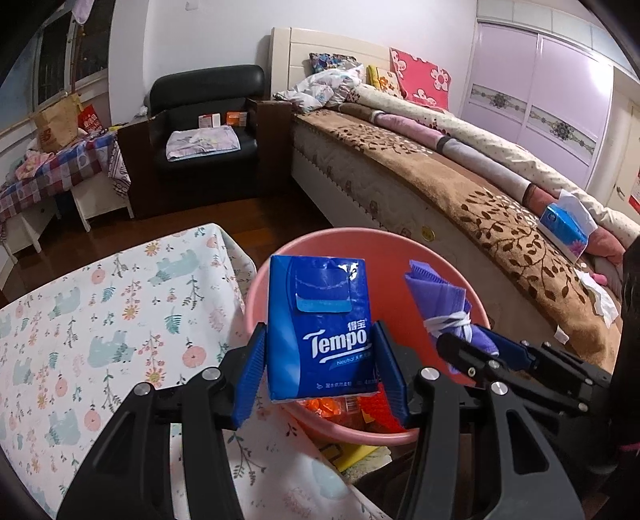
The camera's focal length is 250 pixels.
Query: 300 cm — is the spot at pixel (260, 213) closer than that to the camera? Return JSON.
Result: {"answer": true}
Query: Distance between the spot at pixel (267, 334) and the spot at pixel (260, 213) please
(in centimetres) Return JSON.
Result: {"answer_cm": 117.8}
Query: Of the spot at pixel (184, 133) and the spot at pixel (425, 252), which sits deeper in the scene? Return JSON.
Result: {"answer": "spot at pixel (184, 133)"}
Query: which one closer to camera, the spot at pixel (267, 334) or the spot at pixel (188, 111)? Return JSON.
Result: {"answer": "spot at pixel (267, 334)"}
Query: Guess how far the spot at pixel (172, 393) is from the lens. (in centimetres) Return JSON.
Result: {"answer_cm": 6.8}
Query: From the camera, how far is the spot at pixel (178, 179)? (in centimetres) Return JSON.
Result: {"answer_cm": 102.9}
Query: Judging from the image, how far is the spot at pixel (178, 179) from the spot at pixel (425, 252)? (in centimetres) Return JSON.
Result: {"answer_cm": 120.0}
